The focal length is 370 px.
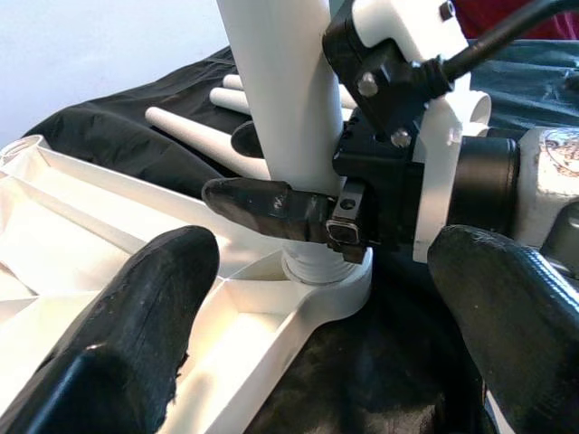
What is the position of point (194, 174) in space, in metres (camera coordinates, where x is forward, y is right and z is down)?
(0.333, -0.089, -0.039)

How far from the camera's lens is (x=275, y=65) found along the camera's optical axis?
0.432ft

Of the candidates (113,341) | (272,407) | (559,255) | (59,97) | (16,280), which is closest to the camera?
(113,341)

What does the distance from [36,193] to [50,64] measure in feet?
1.10

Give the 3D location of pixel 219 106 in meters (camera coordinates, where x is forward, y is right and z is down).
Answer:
(0.486, -0.098, -0.146)

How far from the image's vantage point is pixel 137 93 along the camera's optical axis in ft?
1.84

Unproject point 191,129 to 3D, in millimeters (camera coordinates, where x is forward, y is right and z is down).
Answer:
(393, -109, -93)

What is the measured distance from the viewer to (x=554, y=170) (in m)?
0.12

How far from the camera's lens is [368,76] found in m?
0.11

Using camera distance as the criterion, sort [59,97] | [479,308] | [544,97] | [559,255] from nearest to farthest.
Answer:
[479,308] < [559,255] < [544,97] < [59,97]

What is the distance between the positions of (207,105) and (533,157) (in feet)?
1.45

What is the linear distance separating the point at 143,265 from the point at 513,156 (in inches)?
4.88

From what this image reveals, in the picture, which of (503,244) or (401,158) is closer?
(503,244)

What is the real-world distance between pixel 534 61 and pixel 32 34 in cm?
67.7

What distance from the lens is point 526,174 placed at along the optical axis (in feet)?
0.40

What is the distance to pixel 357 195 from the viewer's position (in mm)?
143

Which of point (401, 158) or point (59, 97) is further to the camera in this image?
point (59, 97)

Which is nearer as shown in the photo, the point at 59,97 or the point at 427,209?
the point at 427,209

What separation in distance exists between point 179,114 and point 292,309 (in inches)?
14.39

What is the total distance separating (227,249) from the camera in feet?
0.82

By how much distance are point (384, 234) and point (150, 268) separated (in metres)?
0.10

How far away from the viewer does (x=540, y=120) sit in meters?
0.33

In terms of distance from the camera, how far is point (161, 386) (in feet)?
0.22
